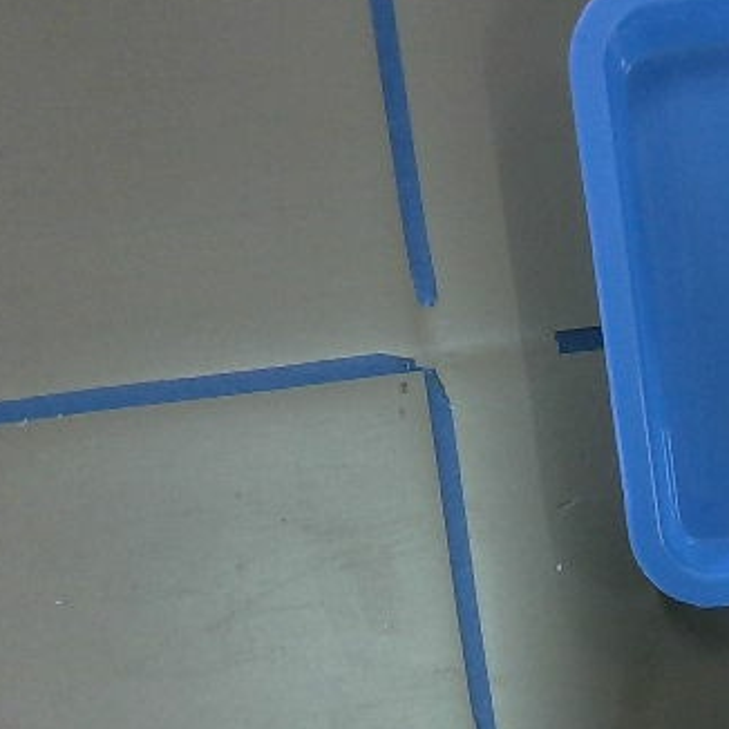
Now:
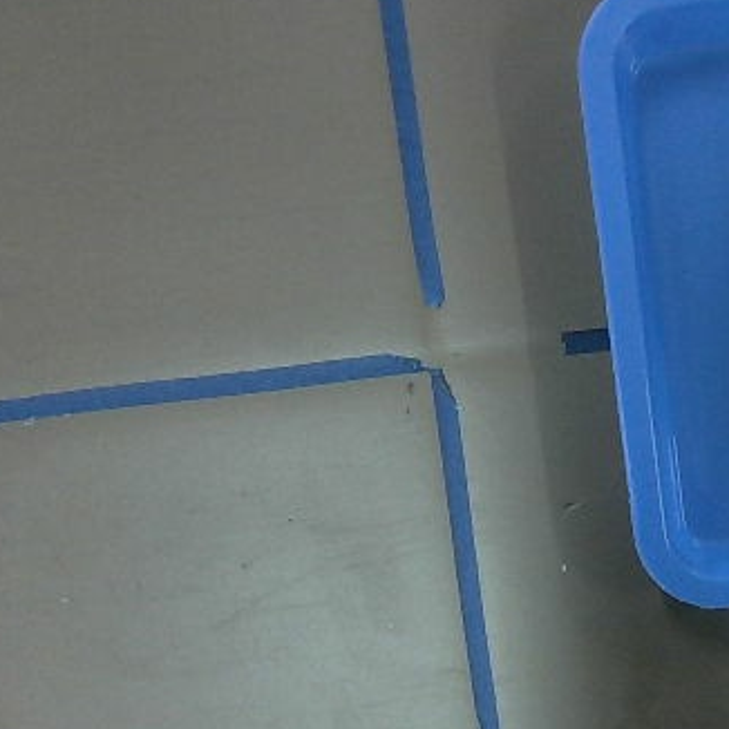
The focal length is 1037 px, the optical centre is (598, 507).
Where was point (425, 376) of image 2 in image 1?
[419, 376]
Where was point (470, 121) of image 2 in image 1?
[462, 120]
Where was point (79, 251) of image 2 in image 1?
[71, 252]
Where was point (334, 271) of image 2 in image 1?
[327, 271]
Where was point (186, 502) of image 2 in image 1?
[180, 502]
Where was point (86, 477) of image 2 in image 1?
[80, 478]
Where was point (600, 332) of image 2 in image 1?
[593, 330]
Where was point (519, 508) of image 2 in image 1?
[514, 507]
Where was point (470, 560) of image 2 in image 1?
[465, 559]
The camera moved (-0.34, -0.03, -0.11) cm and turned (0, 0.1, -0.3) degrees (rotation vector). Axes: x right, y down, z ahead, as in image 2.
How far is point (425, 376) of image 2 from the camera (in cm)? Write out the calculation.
Same point in image 1: (419, 376)
Lens distortion: small
With the camera's turn undone = (419, 376) rotated by (0, -0.1, 0.3) degrees = (418, 375)
Shift in x = 418 − 425 = -7 px, too small to triangulate
Depth by eye ≈ 46.9 cm
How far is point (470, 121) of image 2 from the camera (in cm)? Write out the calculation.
Same point in image 1: (462, 120)
Lens distortion: small
With the camera's turn undone = (462, 120) rotated by (0, -0.1, 0.3) degrees = (462, 119)
Shift in x = 462 − 470 = -8 px, too small to triangulate
Depth by eye ≈ 45.4 cm
